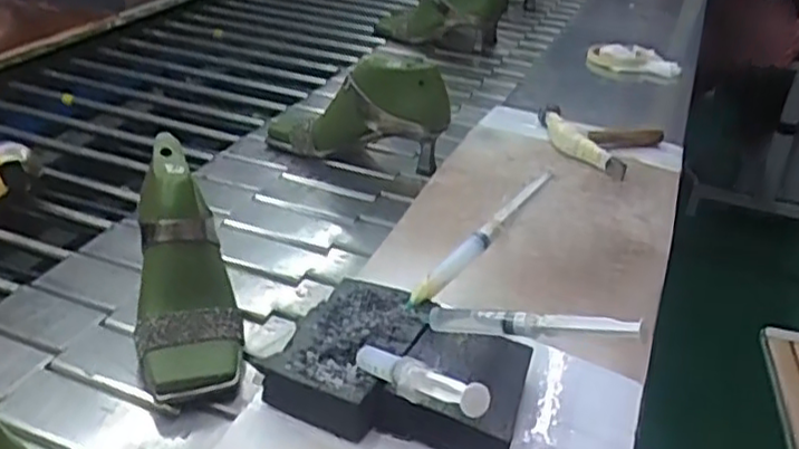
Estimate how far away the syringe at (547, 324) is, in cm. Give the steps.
Edges: (427, 318), (640, 331)
True size ≈ 13.9 cm
Apparent size = √((640 - 427)² + (331 - 318)²) = 213 px
Focal length ≈ 770 px
Depth = focal length × true size / apparent size = 770 × 13.9 / 213 = 50.2 cm
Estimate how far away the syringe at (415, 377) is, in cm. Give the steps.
Edges: (355, 357), (489, 407)
True size ≈ 8.2 cm
Apparent size = √((489 - 355)² + (407 - 357)²) = 143 px
Depth = focal length × true size / apparent size = 770 × 8.2 / 143 = 44.2 cm
